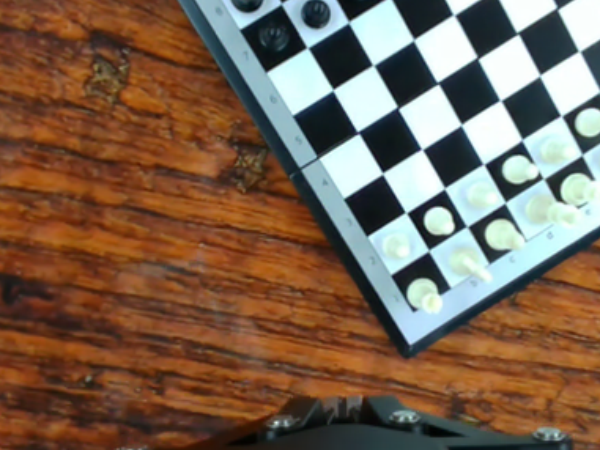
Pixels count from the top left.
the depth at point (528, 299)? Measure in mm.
approximately 372 millimetres
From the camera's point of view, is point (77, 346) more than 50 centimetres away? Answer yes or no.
no
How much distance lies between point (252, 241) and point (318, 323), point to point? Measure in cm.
approximately 5.4 centimetres
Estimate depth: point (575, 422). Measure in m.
approximately 0.382 metres
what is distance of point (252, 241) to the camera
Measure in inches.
approximately 14.0 inches
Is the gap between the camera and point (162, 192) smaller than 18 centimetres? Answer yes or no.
no
